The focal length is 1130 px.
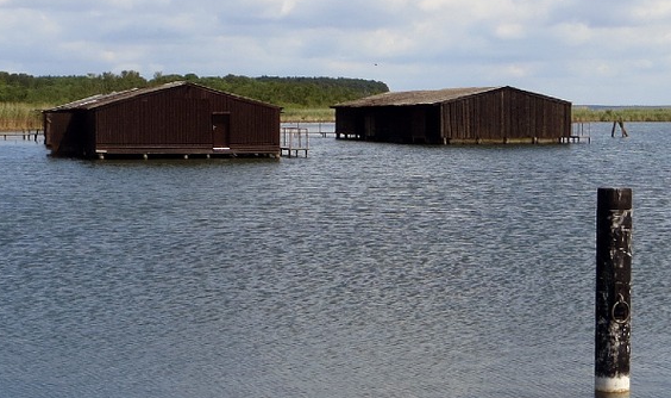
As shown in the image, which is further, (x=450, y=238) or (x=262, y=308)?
(x=450, y=238)

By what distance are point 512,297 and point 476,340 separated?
153 inches

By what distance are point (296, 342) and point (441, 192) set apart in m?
29.7

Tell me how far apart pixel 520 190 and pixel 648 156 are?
3328 centimetres

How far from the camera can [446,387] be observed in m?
14.7

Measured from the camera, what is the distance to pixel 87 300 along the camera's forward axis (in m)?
21.0

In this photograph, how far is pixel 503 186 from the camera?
49469 millimetres

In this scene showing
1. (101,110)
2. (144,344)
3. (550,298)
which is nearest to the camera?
(144,344)

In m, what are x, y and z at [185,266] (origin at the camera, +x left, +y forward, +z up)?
(3.36, 25.46, -1.49)

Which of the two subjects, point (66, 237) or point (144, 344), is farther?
point (66, 237)

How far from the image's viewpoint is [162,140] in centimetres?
6728

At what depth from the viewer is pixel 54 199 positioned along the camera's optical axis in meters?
42.5

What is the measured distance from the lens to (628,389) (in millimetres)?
13796

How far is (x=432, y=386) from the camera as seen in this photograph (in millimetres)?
14792

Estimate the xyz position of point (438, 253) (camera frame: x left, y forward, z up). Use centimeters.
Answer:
(-252, 2762, -132)

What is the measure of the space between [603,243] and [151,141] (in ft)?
183

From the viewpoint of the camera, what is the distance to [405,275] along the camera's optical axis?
24.0m

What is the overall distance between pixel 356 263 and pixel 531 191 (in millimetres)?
22329

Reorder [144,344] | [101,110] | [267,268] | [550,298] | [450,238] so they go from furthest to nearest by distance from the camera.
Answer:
[101,110]
[450,238]
[267,268]
[550,298]
[144,344]

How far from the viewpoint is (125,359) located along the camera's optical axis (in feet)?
53.4

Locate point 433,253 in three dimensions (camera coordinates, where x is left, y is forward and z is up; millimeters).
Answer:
(-2409, 27643, -1317)

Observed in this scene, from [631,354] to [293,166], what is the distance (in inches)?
1954

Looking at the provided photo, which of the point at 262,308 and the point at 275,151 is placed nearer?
the point at 262,308
